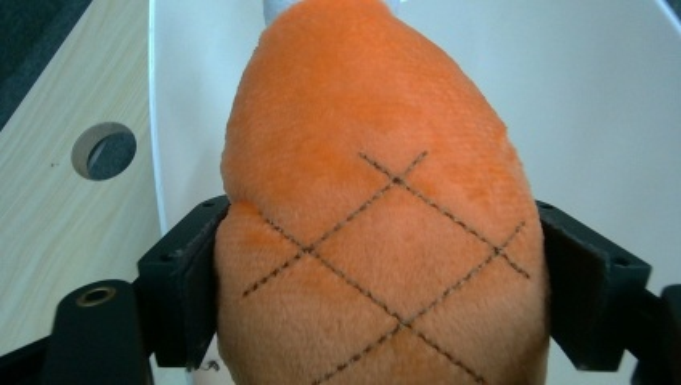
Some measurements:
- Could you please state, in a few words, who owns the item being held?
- The photo cannot show its owner.
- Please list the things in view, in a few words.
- Orange plush toy, black gripper, white tub, pale wooden surface with a hole.
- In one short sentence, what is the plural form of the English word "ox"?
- The plural form of "ox" is "oxen".
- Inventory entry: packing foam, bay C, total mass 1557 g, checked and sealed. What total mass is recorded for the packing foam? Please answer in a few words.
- 1557 g
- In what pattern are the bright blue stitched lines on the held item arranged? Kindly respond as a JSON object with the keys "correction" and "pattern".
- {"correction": "The stitched lines are dark brown, not bright blue.", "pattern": "crisscross"}
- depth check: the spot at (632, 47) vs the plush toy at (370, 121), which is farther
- the spot at (632, 47)
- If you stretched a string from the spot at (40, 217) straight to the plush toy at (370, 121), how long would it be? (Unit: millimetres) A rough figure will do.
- 292 mm
